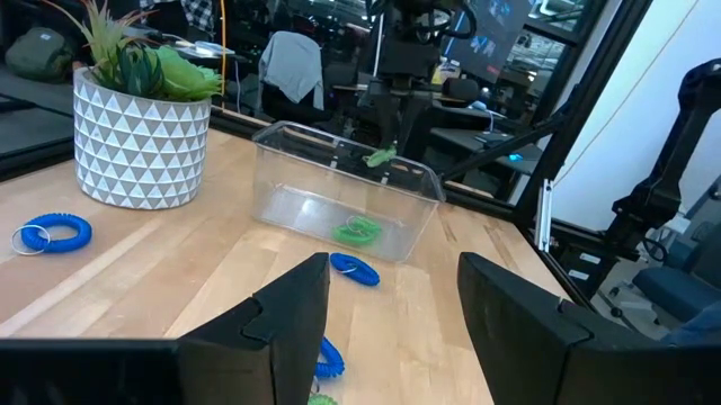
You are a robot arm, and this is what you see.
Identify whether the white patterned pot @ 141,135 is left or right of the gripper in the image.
Left.

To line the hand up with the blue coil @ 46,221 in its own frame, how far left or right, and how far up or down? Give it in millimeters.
302 mm to the left and 70 mm down.

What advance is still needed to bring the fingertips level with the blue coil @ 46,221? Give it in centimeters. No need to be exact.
21 cm.

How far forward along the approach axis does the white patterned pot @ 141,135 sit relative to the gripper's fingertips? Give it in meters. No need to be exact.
0.27 m.

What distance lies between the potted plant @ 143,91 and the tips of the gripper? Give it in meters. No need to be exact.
0.36 m.

